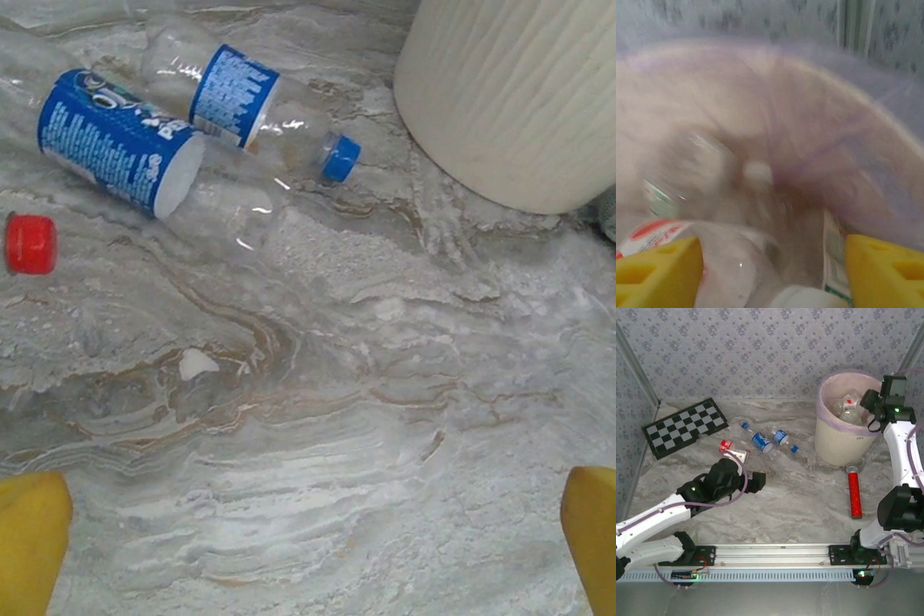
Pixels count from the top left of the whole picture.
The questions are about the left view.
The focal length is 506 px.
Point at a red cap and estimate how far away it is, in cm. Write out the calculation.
Location: (28, 243)
Edge pixels: (28, 273), (32, 214)
Span in the image = √((32 − 28)² + (273 − 214)²) = 59 px
Actual span ≈ 2.9 cm
Distance = focal length × actual span / span in the image = 506 × 2.9 / 59 = 24.9 cm
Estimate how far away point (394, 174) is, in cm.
39.8
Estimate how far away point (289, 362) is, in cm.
30.1
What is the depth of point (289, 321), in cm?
31.3
